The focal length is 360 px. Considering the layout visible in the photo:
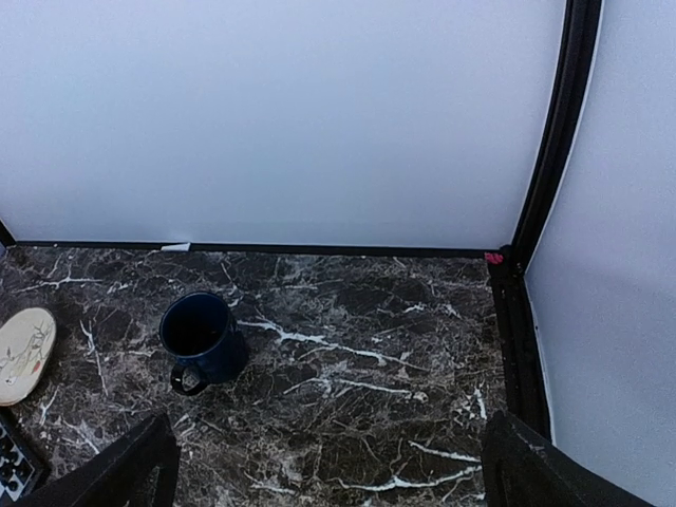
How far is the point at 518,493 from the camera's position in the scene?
0.073 m

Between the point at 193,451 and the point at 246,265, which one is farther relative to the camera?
the point at 246,265

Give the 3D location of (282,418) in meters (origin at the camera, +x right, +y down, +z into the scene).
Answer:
(-0.053, 0.188, 0.383)

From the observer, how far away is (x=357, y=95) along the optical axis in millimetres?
400

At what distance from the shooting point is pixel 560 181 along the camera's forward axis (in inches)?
15.97

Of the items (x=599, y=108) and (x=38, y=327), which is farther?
(x=38, y=327)

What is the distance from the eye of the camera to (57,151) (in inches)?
19.74

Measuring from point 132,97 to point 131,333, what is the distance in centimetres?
34.5

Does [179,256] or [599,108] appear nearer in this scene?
[599,108]

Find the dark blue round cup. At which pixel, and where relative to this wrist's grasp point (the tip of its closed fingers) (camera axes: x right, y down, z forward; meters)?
(201, 337), offset (-0.166, 0.057, 0.351)

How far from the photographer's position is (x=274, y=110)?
0.427 metres

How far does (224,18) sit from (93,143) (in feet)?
1.027

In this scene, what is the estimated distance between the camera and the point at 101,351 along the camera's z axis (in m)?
0.465

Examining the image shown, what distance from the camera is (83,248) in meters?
0.643

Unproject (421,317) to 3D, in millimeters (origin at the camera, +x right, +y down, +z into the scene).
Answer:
(122, 83, 458)

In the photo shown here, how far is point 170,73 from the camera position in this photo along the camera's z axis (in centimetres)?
39.6

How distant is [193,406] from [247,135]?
13.99 inches

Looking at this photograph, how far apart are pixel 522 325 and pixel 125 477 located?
0.490 m
